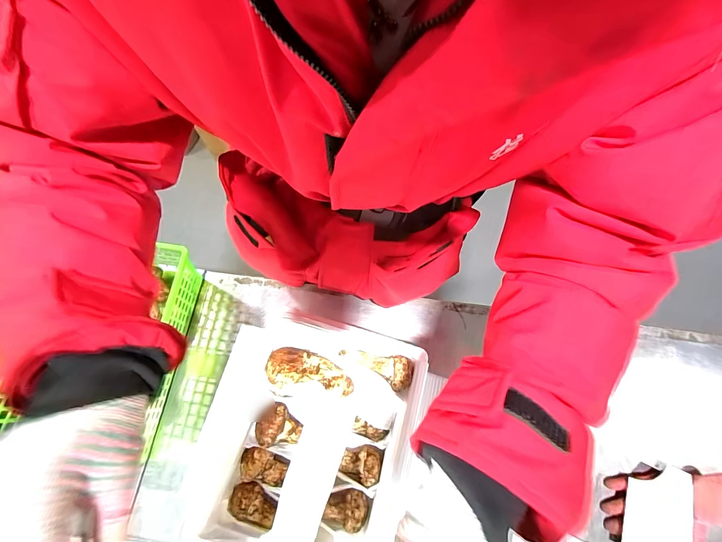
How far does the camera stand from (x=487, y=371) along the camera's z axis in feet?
0.724

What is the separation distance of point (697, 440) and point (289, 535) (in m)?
0.671

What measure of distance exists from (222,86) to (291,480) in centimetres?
44.4

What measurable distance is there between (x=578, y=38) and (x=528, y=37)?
1.2 centimetres

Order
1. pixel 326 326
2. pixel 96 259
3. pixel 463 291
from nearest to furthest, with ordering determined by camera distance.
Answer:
1. pixel 96 259
2. pixel 326 326
3. pixel 463 291

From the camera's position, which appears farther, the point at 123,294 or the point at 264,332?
the point at 264,332

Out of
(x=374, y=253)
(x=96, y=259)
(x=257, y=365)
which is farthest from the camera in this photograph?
(x=257, y=365)

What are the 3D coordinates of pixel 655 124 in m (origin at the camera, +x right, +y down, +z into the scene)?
(0.165, -0.082, 0.176)

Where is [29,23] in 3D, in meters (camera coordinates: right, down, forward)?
(-0.190, -0.142, 0.182)

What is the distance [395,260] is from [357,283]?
3.35 inches

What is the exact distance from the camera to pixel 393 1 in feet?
0.484

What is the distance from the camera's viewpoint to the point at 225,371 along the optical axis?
0.532 meters

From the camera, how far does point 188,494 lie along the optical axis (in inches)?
17.49

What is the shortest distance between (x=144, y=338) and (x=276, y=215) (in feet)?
0.677

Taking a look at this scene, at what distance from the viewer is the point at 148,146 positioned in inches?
10.82

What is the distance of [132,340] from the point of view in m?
0.215

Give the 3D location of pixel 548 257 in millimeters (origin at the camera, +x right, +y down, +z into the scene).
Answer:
(148, -11, 249)

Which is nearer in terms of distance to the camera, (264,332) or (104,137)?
(104,137)

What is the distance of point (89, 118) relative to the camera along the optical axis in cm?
22.2

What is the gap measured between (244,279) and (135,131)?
353 millimetres

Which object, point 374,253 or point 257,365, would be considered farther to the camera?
point 257,365

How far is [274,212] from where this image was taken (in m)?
0.384

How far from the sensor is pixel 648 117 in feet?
0.571
